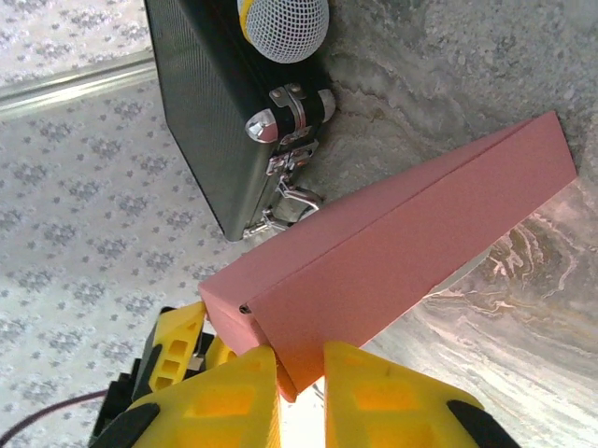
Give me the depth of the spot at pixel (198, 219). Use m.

Around 0.712 metres.

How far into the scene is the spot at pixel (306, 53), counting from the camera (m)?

It's roughly 0.212 metres from the lens.

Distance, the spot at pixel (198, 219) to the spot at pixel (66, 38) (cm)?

Looks like 35.8 centimetres.

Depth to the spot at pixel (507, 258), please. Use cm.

17.9 centimetres or so.

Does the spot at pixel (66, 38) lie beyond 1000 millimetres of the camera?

No

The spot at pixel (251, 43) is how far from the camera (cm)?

Estimated at 21.5 centimetres.

